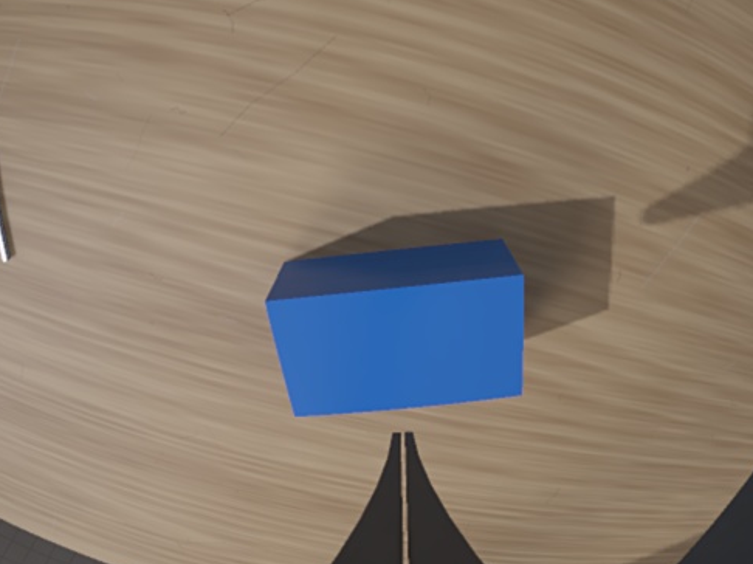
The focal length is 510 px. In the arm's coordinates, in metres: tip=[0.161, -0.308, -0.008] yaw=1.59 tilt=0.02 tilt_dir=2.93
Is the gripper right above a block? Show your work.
Block: pixel (400, 327)
Going straight down, the gripper lands at: (400, 355)
Error right in the image ≈ 0.000 m
Error up in the image ≈ 0.012 m
Image right, in the arm's axes = (cos(yaw), sin(yaw)) = (cos(1.59), sin(1.59)) = (-0.019, 1.000)
Image up, in the arm's axes = (-sin(yaw), cos(yaw)) = (-1.000, -0.019)
Move = error right × image right + error up × image up = 0.000 × (-0.019, 1.000) + 0.012 × (-1.000, -0.019) = (-0.012, 0.000) m
New position = tip + move = (0.161, -0.308) + (-0.012, 0.000) = (0.149, -0.308) m
Length of the move = √((-0.012)² + 0.000²) = 0.012 m
Lined up (within 0.02 m)? 0.012 < 0.02, so yes
